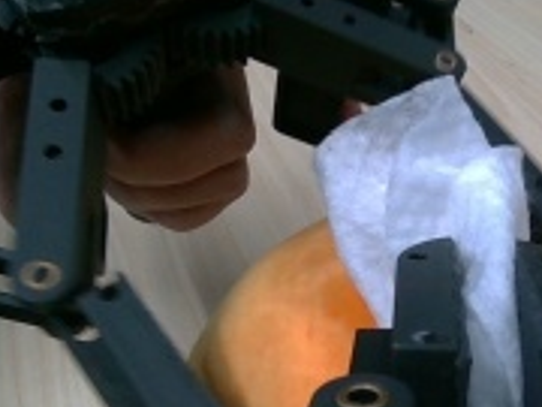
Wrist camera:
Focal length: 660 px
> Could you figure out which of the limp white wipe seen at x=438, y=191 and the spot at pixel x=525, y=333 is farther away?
The limp white wipe seen at x=438, y=191 is the more distant one.
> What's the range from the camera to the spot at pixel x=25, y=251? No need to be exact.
122mm or so.
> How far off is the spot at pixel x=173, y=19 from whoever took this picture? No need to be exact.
Approximately 154mm.
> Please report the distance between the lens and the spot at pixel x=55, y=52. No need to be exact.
It's 142mm away.
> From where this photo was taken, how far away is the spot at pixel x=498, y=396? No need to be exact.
It's roughly 81mm from the lens.
